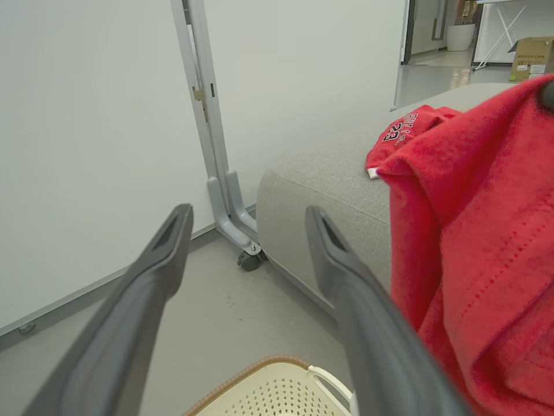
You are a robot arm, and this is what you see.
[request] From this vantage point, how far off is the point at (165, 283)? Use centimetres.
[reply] It's 7.6 centimetres away.
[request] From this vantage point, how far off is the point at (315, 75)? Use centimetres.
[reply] It's 97.9 centimetres away.
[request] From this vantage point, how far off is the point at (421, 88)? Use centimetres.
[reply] It's 274.7 centimetres away.
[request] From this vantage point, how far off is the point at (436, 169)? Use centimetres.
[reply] It's 12.2 centimetres away.
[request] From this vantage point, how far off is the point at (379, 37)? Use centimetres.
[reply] It's 114.0 centimetres away.
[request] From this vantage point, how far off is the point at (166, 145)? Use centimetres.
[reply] It's 71.3 centimetres away.
